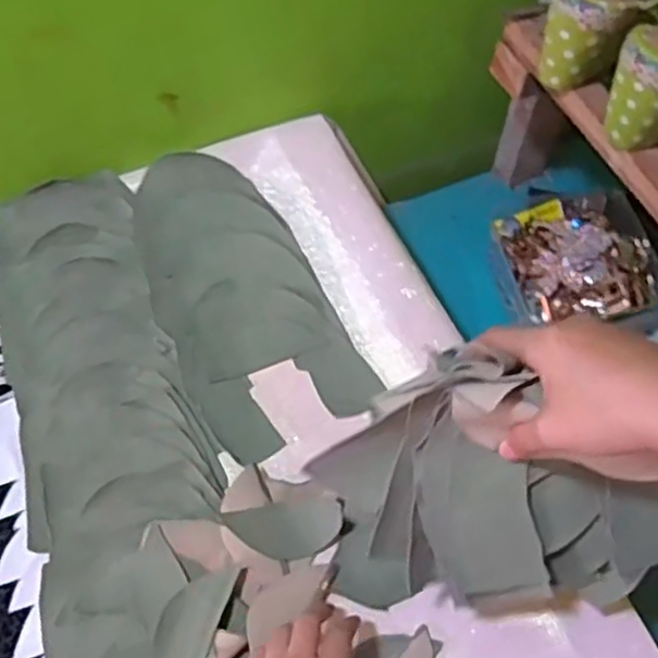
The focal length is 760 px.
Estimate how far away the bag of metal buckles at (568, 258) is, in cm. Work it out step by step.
Edges: (500, 258), (656, 259)
Physical span ≈ 16.6 cm
Span in the image = √((656 − 500)² + (259 − 258)²) = 156 px
Distance from the camera = focal length × physical span / span in the image = 760 × 16.6 / 156 = 80.9 cm
